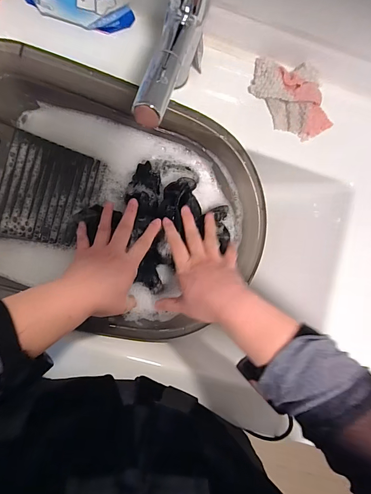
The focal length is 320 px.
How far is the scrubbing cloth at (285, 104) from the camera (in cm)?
45.6
